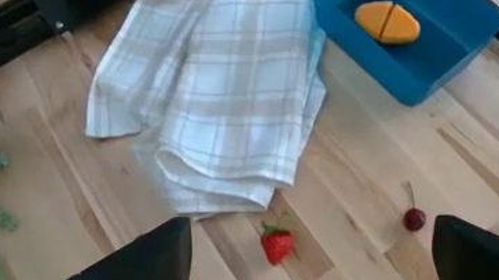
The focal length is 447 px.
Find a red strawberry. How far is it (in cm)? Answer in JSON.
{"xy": [277, 245], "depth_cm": 42.8}
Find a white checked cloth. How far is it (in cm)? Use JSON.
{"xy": [219, 67], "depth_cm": 51.8}
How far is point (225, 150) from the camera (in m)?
0.48
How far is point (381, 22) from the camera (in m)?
0.51
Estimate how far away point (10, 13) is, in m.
0.58
